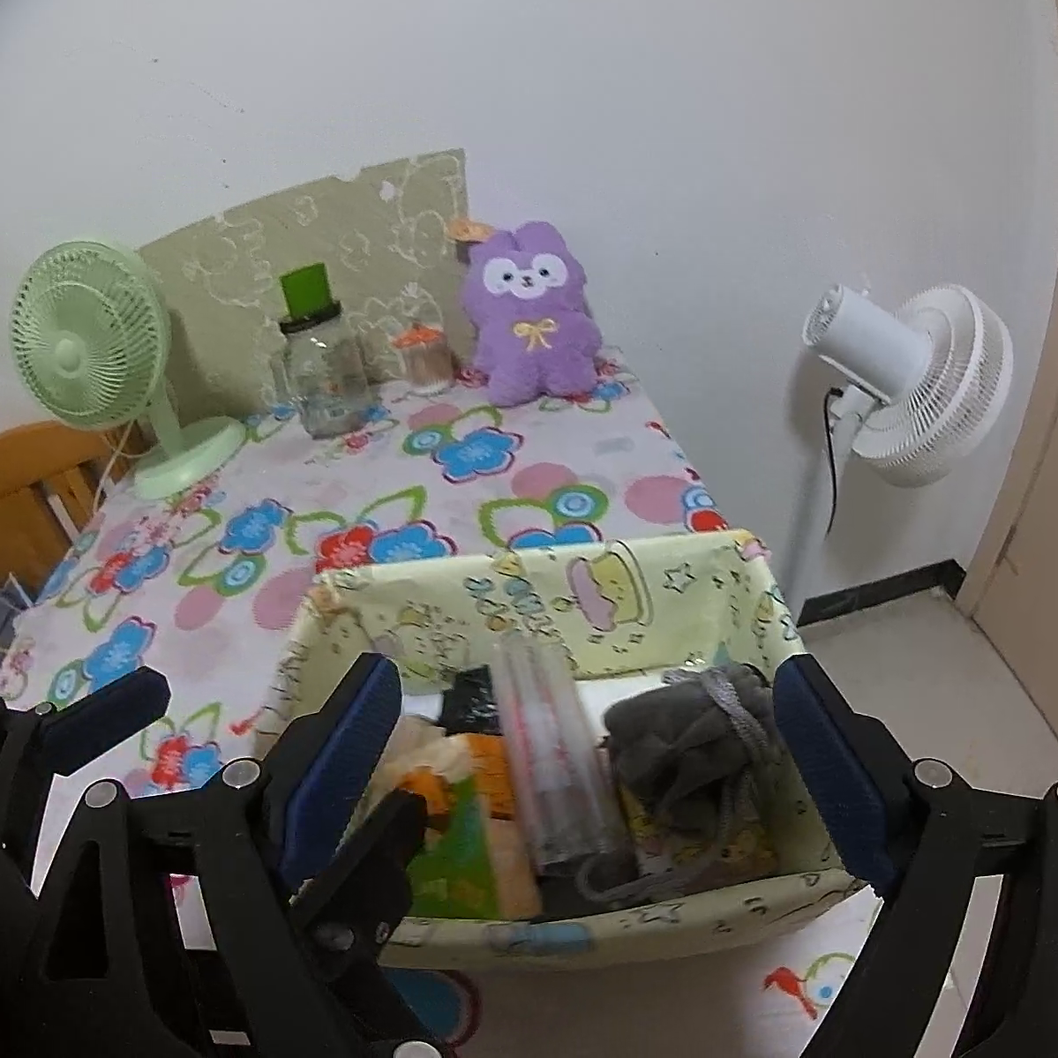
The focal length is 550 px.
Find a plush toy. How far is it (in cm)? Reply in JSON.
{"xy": [523, 291], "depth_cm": 53.8}
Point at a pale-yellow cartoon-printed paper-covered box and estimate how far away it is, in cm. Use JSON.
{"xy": [665, 602], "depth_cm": 23.7}
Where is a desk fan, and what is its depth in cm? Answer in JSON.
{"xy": [930, 366], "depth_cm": 55.3}
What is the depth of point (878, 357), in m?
0.572
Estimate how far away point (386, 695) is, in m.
0.103
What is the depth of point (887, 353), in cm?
56.6
